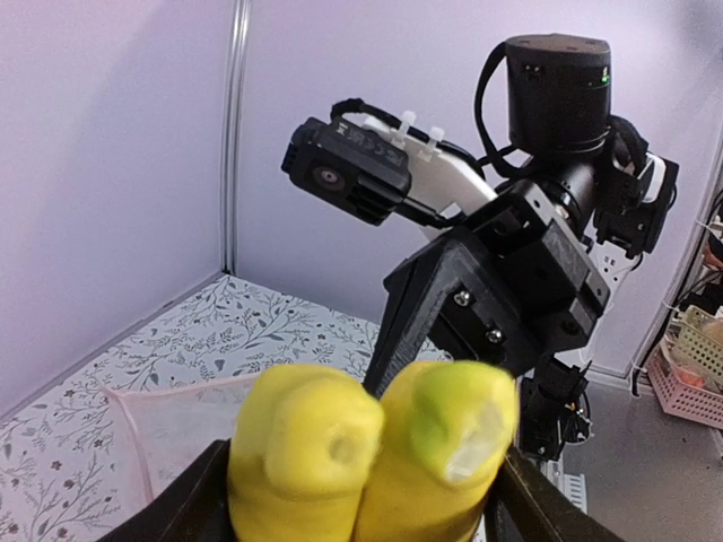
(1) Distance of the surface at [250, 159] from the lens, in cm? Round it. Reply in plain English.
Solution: Close to 85 cm.
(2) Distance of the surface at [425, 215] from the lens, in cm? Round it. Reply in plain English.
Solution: Close to 17 cm.
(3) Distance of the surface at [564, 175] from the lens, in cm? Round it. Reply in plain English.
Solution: Close to 19 cm.
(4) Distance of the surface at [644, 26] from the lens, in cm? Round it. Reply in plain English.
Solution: Close to 47 cm.
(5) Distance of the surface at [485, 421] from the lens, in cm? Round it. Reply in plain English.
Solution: Close to 7 cm.
